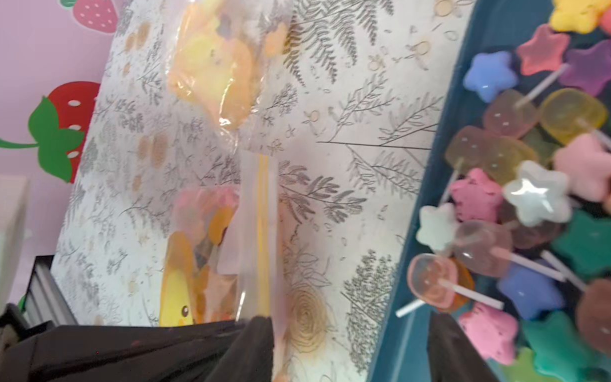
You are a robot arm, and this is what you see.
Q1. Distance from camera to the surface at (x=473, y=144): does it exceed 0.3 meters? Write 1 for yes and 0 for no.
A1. 0

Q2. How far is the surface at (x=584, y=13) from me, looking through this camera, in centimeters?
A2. 11.7 centimeters.

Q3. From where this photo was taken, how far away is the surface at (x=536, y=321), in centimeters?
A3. 12.9 centimeters.

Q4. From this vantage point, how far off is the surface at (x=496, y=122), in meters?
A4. 0.144 meters.

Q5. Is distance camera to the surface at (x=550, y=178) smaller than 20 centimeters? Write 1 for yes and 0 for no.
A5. 1

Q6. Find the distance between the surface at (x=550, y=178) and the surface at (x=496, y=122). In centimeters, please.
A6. 3.8 centimeters.

